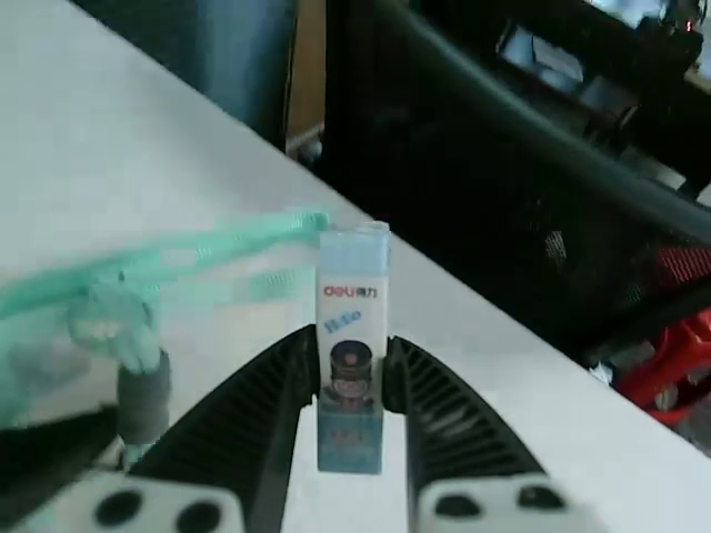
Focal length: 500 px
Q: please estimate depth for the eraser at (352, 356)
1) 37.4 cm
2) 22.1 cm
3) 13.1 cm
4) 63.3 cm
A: 3
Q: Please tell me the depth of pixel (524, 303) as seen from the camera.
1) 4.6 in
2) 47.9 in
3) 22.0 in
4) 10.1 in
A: 3
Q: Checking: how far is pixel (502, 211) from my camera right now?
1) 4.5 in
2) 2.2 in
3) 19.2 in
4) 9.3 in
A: 3
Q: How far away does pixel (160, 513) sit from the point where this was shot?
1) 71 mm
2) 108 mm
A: 1
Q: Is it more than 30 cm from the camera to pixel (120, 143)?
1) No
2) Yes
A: 2
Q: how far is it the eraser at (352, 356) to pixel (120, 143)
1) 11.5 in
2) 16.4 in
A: 2
